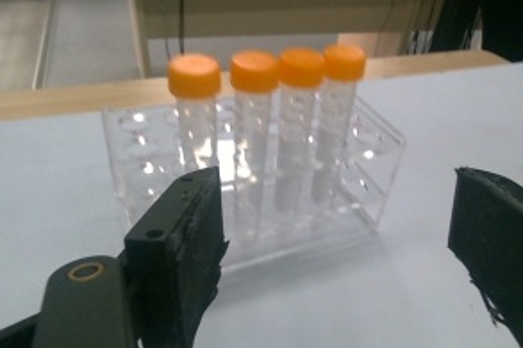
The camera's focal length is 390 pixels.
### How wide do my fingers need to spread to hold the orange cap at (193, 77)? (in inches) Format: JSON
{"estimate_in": 0.8}

